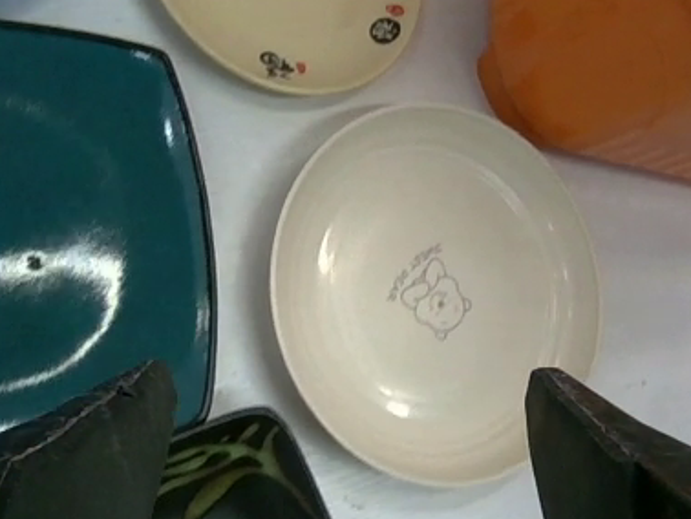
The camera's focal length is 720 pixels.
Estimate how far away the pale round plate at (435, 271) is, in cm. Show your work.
Real size ~ 19.7 cm
Opposite edges: (435, 106), (435, 483)
Size in the image = 483 - 106 = 377 px
Distance = focal length * real size / size in the image = 720 * 19.7 / 377 = 37.6 cm
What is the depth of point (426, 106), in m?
0.376
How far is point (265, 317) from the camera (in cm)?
34.9
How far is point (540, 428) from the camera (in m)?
0.137
